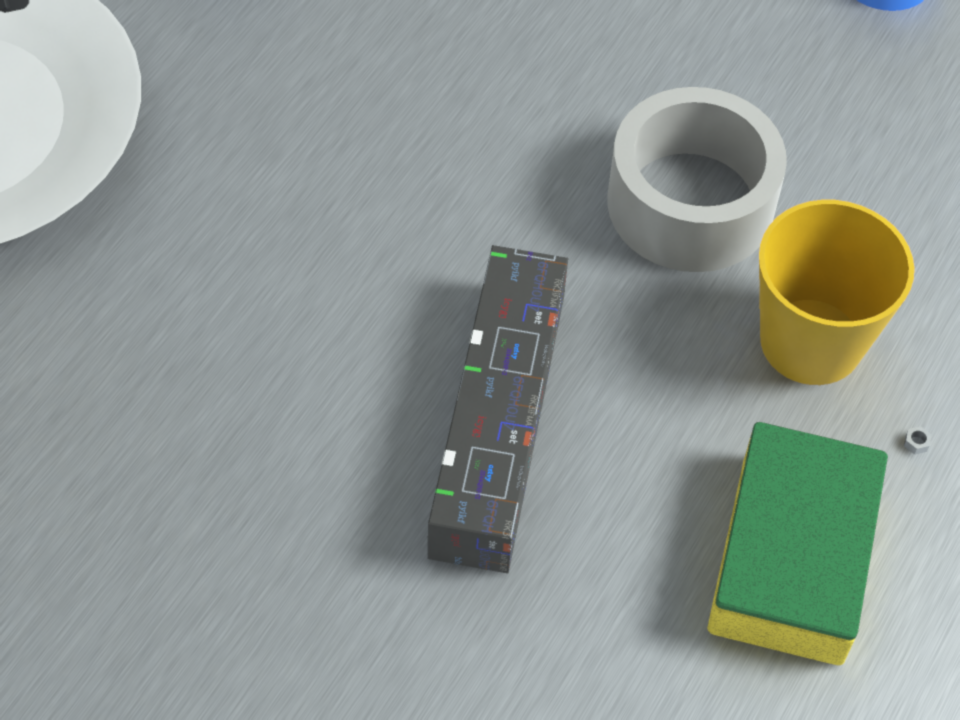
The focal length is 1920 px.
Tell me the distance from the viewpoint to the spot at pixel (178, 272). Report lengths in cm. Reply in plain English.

The spot at pixel (178, 272) is at a depth of 110.6 centimetres.

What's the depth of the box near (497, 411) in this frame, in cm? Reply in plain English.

The depth at the box near (497, 411) is 101.3 centimetres.

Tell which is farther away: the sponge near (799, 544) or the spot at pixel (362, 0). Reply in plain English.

Of the sponge near (799, 544) and the spot at pixel (362, 0), the one farther from the camera is the spot at pixel (362, 0).

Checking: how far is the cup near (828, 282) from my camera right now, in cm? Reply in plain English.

The cup near (828, 282) appears at a camera distance of 108.9 centimetres.

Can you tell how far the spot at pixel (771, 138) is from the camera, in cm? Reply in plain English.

The camera is separated from the spot at pixel (771, 138) by 110.8 centimetres.

